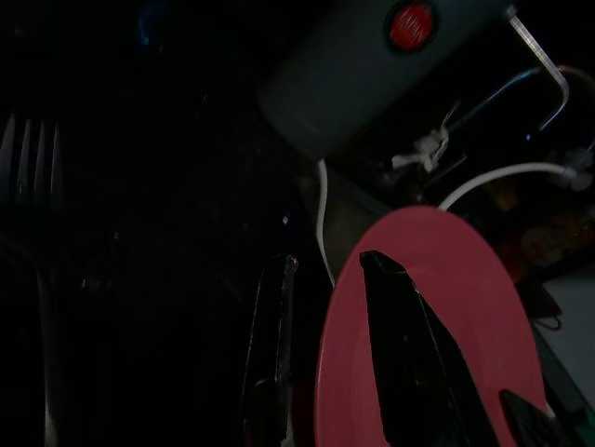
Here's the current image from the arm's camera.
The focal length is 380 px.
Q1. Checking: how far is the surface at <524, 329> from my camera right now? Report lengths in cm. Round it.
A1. 29 cm

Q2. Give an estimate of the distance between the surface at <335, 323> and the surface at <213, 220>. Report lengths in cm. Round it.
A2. 12 cm

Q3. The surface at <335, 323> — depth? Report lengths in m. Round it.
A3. 0.17 m

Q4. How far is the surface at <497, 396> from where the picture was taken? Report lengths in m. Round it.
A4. 0.27 m

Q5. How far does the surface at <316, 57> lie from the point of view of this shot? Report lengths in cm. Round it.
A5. 39 cm

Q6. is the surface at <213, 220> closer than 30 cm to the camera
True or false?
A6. true

